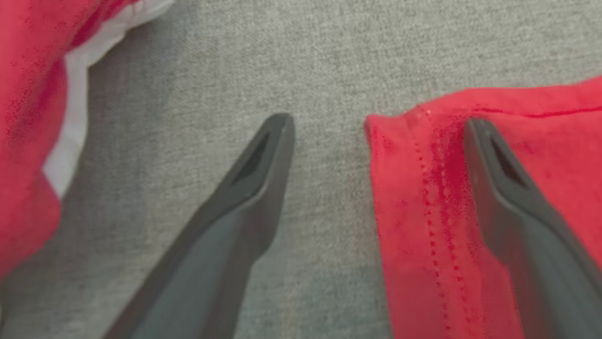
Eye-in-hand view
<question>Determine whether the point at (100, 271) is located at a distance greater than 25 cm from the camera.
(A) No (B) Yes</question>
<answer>A</answer>
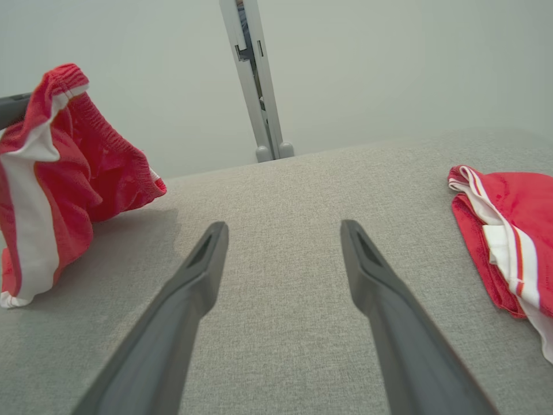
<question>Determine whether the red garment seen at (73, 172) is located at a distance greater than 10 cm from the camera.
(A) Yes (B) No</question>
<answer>A</answer>
